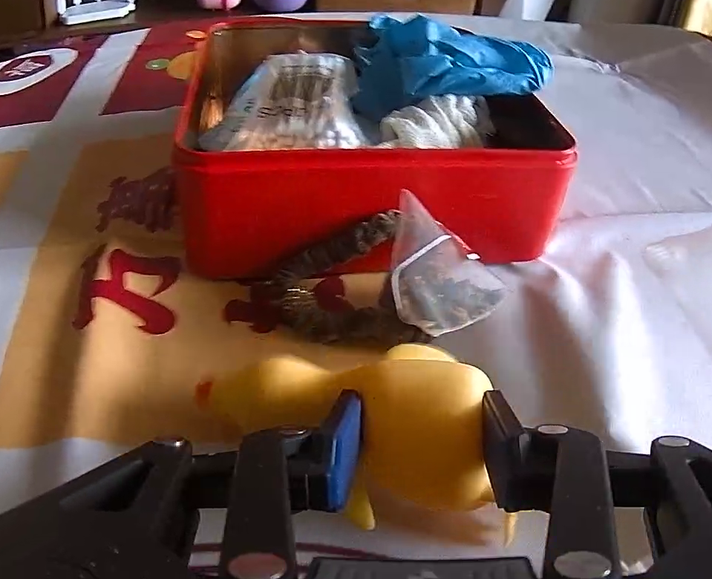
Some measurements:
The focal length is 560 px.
Operator: Estimate depth: the surface at (64, 250). Use m. Leave out the unit.
Robot: 0.258
Operator: Pick the farther one: the red tin box @ (367, 192) or the blue glove @ (449, 62).
Robot: blue glove
Operator: Range to the surface at (4, 445)? Use m. Leave out the unit.
Robot: 0.179
Operator: Is the surface at (194, 298) nearer the camera than the yellow rubber duck @ (419, 407), or is it the reverse?
Robot: yellow rubber duck @ (419, 407)
Operator: Between the surface at (624, 142) and the surface at (474, 531), which is at greater depth?
Robot: surface at (624, 142)
Operator: does the surface at (255, 292) exceed 0.5m in distance from the camera
(Y/N)
Robot: N
Operator: If I'm looking through this camera, how far away is the surface at (696, 108)? Use m. Leave out the unit.
Robot: 0.463
